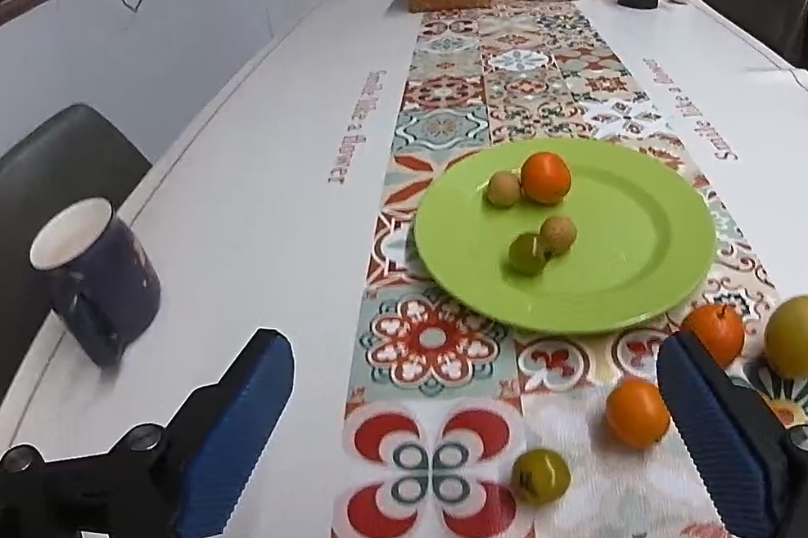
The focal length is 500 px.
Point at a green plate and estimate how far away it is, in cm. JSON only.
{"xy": [646, 239], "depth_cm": 35.7}
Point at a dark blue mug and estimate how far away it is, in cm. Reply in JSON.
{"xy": [105, 291], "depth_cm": 27.1}
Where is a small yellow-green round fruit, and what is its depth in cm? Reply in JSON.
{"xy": [542, 475], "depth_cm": 20.4}
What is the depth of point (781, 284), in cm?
31.4
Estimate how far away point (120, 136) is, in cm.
50.8
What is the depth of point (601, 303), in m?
0.299
